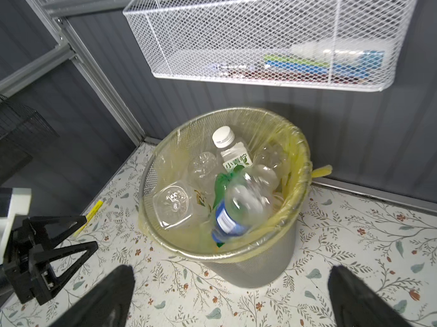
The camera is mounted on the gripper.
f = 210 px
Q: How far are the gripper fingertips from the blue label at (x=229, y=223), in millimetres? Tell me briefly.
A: roughly 192 millimeters
